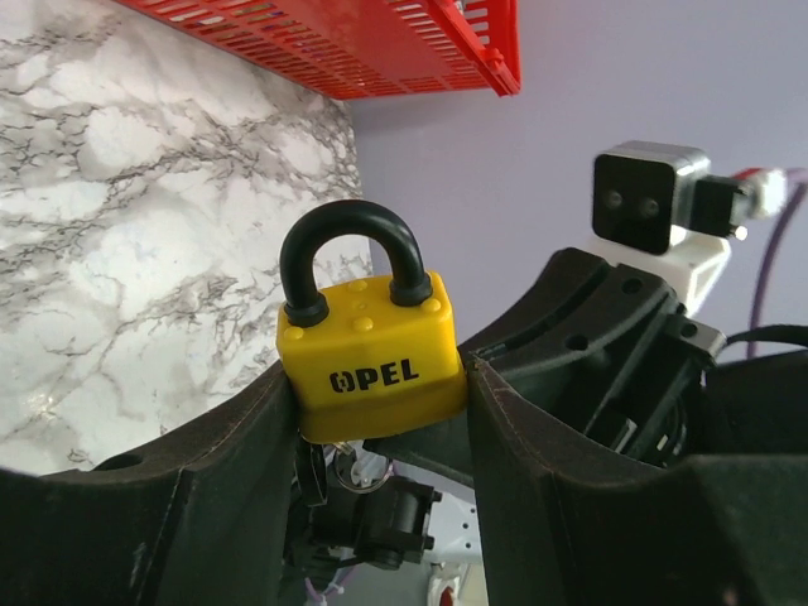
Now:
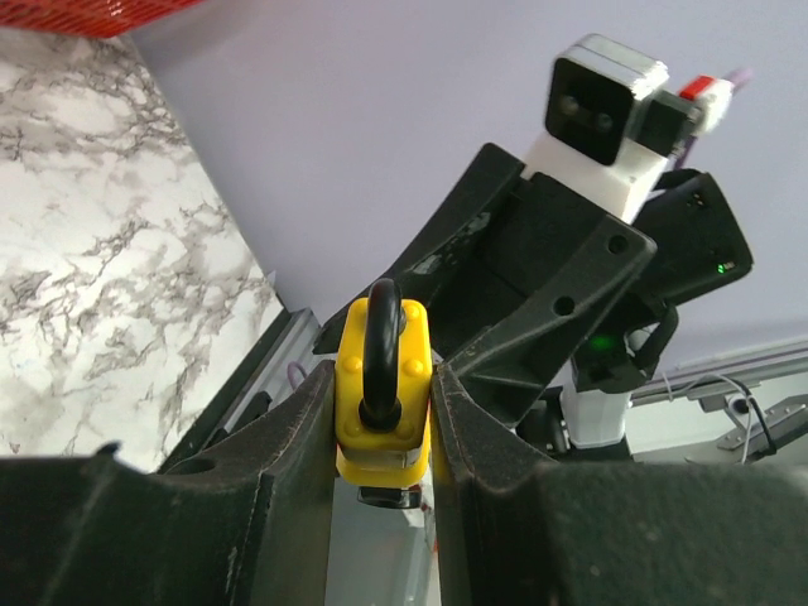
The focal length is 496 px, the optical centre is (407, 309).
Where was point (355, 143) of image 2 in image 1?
[512, 245]
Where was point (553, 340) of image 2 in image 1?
moved
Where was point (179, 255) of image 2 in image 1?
hidden
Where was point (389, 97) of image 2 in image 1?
[559, 215]
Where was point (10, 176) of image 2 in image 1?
[239, 189]
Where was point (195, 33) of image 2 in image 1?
[403, 113]
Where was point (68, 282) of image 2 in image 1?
[246, 293]
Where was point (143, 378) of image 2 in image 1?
hidden
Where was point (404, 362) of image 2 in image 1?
moved
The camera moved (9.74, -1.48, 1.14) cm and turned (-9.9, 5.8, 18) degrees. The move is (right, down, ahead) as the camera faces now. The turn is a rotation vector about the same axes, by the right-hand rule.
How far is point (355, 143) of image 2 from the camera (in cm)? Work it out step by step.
In image 1: (512, 245)
Lens distortion: small
With the camera's turn undone = (512, 245) rotated by (9.9, -5.8, -18) degrees = (425, 135)
Parallax in x = 425 - 355 = 70 px
Pixels from centre = 425 - 407 = 18 px
Depth = (focal length * move right - pixels from centre * move ahead) / parallax = (496 * 9.74 - 18 * 1.14) / 70 = (4831.04 - 20.52) / 70 = 4810.52 / 70 = 68.7 cm
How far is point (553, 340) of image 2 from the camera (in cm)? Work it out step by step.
In image 1: it moved, so can't triangulate
Depth ~ 21.0 cm
